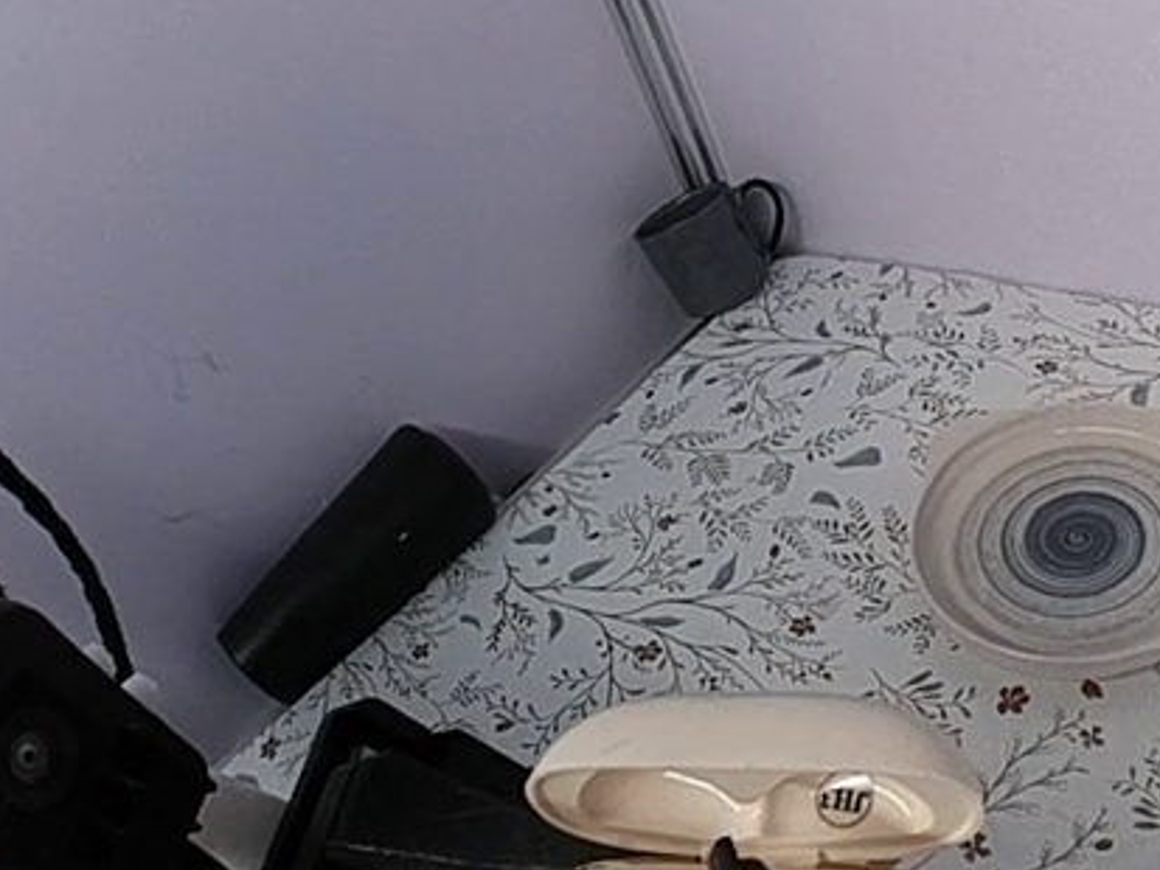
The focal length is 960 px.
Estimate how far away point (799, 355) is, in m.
0.706
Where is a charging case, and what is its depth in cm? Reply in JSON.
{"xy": [827, 787], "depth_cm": 9.4}
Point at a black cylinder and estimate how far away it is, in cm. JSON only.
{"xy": [417, 506], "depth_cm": 65.4}
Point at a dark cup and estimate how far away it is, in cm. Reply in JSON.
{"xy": [703, 245], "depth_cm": 77.6}
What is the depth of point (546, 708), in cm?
53.6
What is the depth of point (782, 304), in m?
0.767
